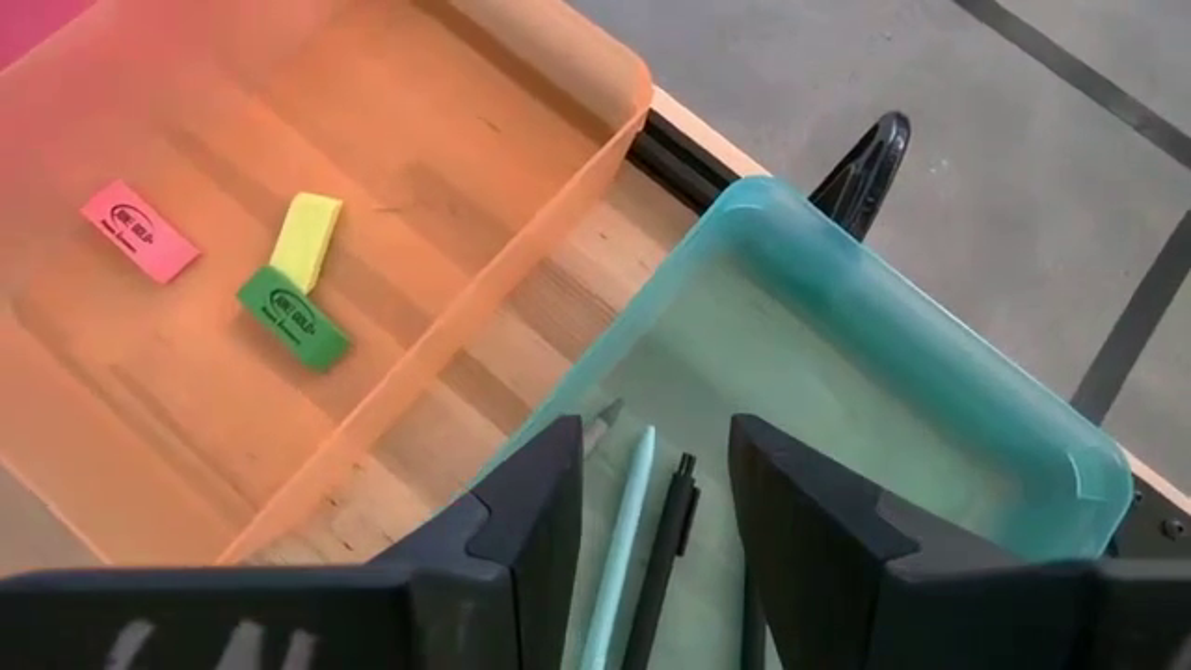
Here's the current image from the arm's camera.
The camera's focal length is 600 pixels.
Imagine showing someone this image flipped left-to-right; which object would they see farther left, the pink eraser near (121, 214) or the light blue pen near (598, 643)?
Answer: The light blue pen
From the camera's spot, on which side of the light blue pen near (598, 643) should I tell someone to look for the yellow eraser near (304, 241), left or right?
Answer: Left
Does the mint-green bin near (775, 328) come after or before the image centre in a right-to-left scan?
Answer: Before
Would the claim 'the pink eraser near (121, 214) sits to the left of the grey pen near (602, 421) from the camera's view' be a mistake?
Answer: No
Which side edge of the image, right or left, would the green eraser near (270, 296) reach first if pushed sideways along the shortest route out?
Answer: Left
